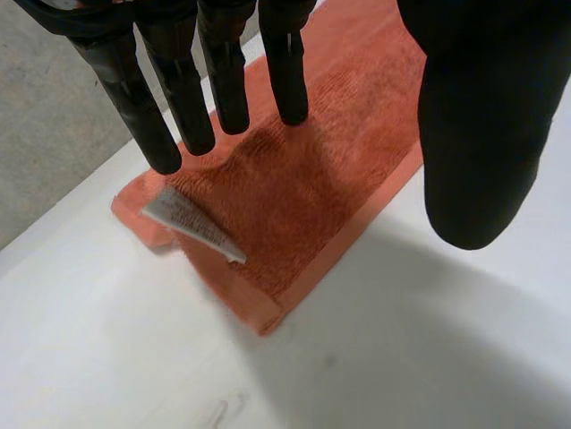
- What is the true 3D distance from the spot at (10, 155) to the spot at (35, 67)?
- 136mm
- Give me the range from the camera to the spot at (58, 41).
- 506mm
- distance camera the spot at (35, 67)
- 503mm
